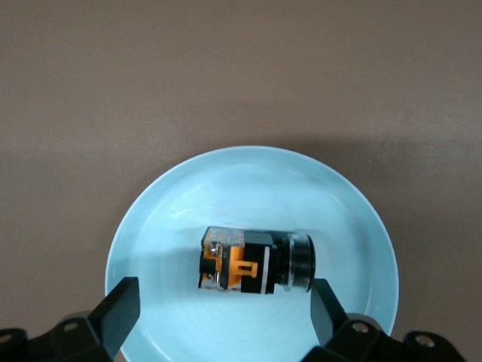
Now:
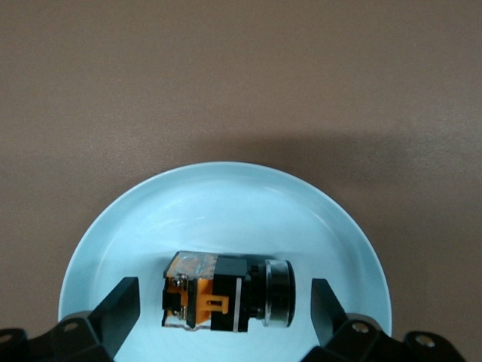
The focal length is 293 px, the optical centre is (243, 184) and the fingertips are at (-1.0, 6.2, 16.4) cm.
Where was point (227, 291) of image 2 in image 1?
[256, 258]
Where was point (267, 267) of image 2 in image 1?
[290, 240]
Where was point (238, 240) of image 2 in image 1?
[263, 218]
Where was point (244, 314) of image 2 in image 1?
[271, 278]
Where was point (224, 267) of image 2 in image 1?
[252, 238]
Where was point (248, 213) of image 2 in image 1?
[272, 193]
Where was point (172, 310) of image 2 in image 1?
[207, 274]
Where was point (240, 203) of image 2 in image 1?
[265, 184]
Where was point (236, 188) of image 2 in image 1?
[261, 170]
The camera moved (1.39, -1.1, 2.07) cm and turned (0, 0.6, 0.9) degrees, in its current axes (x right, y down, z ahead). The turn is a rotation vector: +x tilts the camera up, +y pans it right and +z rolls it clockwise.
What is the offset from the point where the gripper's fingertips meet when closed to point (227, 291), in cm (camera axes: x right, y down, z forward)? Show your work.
In image 1: (256, 258)
Lens distortion: small
Corrected for the turn = (256, 258) rotated by (0, -0.6, -0.9) degrees = (254, 258)
Shift in y = 258 - 291 = -33 px
Pixels from centre = 258 - 184 = 74 px
Depth = (focal length · move down - pixels from centre · move ahead) / shift = (293 · (-1.1) - 74 · 2.07) / (-33) = (-322.3 - 153.18) / (-33) = -475.48 / (-33) = 14.4 cm
Right of the camera = (x - centre x) · depth / focal length = (227 - 243) · 14.4 / 293 = -0.8 cm
Down from the camera = (y - centre y) · depth / focal length = (291 - 184) · 14.4 / 293 = 5.3 cm
From the fingertips = (right, down, depth) - fingertips = (-0.8, 5.3, 14.4) - (-1.0, 6.2, 16.4) = (0.2, -0.9, -2.0) cm
Would the fingertips close on that exact spot? maybe
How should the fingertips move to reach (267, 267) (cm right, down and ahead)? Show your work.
In image 1: (290, 240)
Lens distortion: small
Corrected for the turn = (290, 240) rotated by (0, -0.6, -0.9) degrees = (288, 239)
Shift in y = 239 - 267 = -28 px
Pixels from centre = 239 - 184 = 55 px
Depth = (focal length · move down - pixels from centre · move ahead) / shift = (293 · (-1.1) - 55 · 2.07) / (-28) = (-322.3 - 113.85) / (-28) = -436.15 / (-28) = 15.6 cm
Right of the camera = (x - centre x) · depth / focal length = (267 - 243) · 15.6 / 293 = 1.3 cm
Down from the camera = (y - centre y) · depth / focal length = (267 - 184) · 15.6 / 293 = 4.4 cm
From the fingertips = (right, down, depth) - fingertips = (1.3, 4.4, 15.6) - (-1.0, 6.2, 16.4) = (2.3, -1.8, -0.8) cm
Would the fingertips close on that exact spot? no
